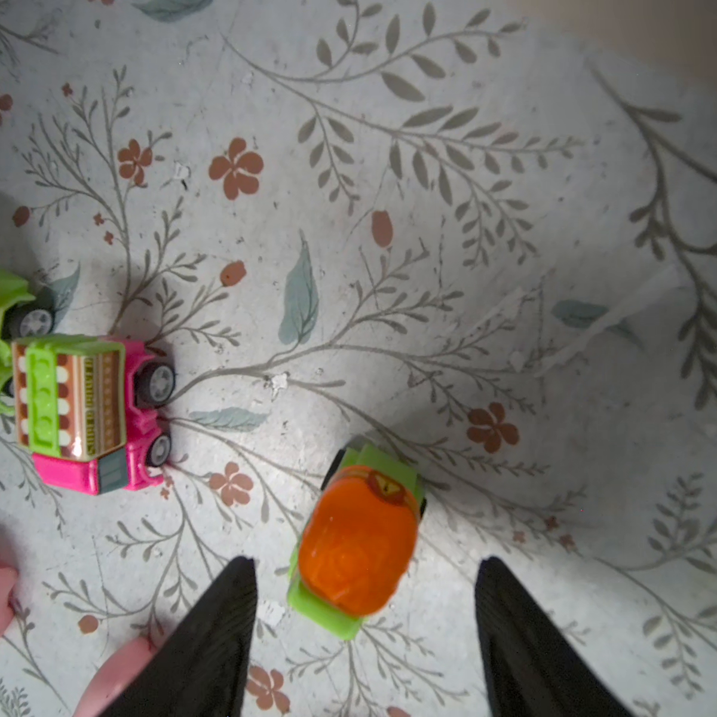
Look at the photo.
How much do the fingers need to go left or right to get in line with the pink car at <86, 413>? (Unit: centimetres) Left: 7.5cm
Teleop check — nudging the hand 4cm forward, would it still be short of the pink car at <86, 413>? No
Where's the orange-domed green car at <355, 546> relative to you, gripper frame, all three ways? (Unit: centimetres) Left: 0.2cm, up: 0.9cm and forward: 0.1cm
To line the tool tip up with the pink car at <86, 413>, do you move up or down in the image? Up
